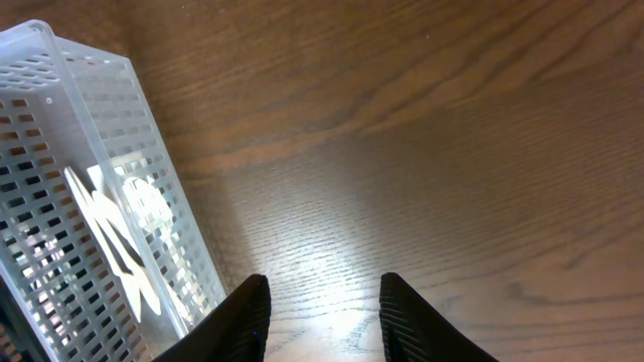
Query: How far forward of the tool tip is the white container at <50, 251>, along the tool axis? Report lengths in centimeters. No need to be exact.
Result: Estimated 16 centimeters.
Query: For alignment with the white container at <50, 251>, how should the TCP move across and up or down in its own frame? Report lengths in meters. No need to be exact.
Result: It's 0.23 meters left and 0.10 meters down in the gripper's frame.
